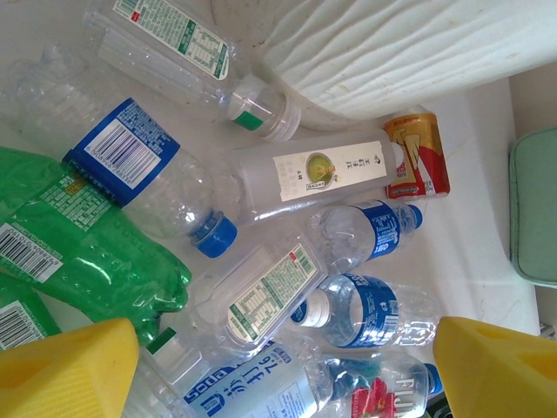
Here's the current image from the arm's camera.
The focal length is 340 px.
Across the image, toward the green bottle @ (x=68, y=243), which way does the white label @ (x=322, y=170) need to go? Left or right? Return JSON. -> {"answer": "left"}
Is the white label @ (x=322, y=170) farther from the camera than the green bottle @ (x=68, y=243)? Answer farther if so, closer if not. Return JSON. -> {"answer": "farther"}
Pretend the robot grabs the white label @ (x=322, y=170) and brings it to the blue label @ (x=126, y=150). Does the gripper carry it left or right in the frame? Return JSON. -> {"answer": "left"}
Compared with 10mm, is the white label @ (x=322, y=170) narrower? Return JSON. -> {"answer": false}
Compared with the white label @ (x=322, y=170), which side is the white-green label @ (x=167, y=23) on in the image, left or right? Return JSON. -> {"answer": "left"}
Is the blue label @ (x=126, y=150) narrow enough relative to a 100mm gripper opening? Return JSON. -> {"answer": true}
